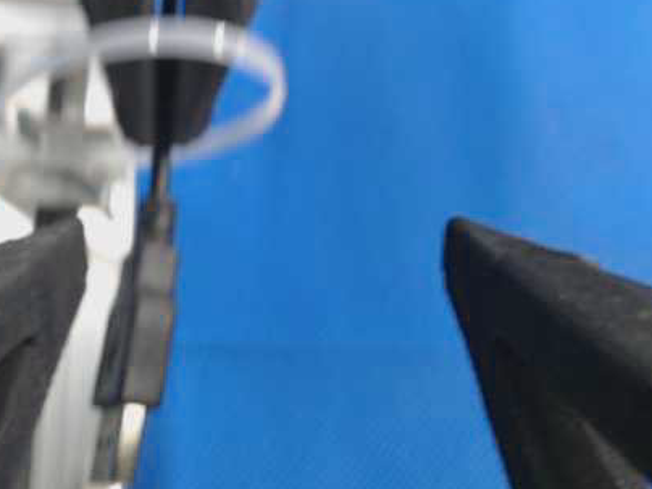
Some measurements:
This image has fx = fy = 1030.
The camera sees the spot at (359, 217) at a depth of 23.8 centimetres.
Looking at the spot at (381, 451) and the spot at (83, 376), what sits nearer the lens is the spot at (83, 376).
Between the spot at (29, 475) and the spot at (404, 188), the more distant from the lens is the spot at (404, 188).
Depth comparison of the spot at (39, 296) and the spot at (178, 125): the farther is the spot at (178, 125).
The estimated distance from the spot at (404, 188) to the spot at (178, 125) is 8.6 centimetres.
